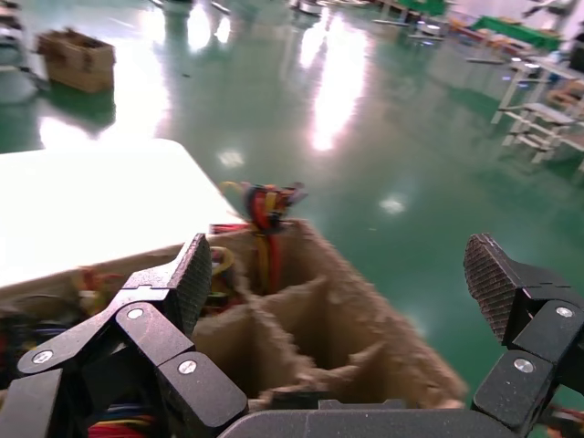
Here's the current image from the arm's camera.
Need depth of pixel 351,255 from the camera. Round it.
201 cm
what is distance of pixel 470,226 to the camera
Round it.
247 cm
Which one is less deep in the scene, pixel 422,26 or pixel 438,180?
pixel 438,180
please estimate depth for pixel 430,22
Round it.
692 cm
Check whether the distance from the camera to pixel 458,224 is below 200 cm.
no
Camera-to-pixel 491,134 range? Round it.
388 cm
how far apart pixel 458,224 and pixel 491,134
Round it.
191 cm
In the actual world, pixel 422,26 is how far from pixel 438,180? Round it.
527 cm
